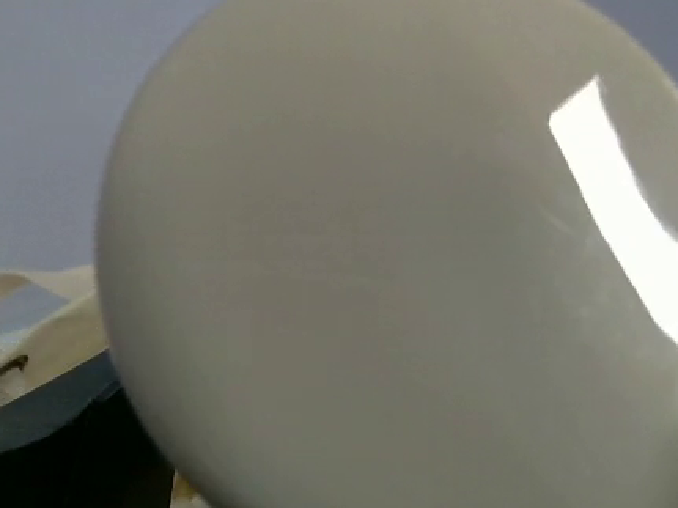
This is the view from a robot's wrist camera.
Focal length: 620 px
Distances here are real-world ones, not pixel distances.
Q1. What distance separates pixel (x=675, y=29) from pixel (x=392, y=307)? Reply in plain English.
A1. The distance from pixel (x=675, y=29) to pixel (x=392, y=307) is 681 mm.

Q2. What distance separates pixel (x=16, y=265) from pixel (x=266, y=304)? Reply in plain English.
A2. The distance from pixel (x=16, y=265) to pixel (x=266, y=304) is 606 mm.

Q3. What distance separates pixel (x=43, y=21) from pixel (x=125, y=16)? Reply in plain English.
A3. The distance from pixel (x=43, y=21) to pixel (x=125, y=16) is 62 mm.

Q4. Which is nearer in depth, pixel (x=675, y=29) or pixel (x=43, y=21)? Reply in plain English.
A4. Between pixel (x=675, y=29) and pixel (x=43, y=21), the one closer to the camera is pixel (x=43, y=21).

Q5. Which has the larger distance to the camera, pixel (x=392, y=307) or pixel (x=16, y=265)? Reply in plain English.
A5. Of pixel (x=392, y=307) and pixel (x=16, y=265), the more remote from the camera is pixel (x=16, y=265).

Q6. From this vantage point, how far off is pixel (x=32, y=217)? Reply in plain English.
A6. Pixel (x=32, y=217) has a depth from the camera of 555 mm.

Q7. camera distance: pixel (x=125, y=16) less than pixel (x=266, y=304)?
A7. no

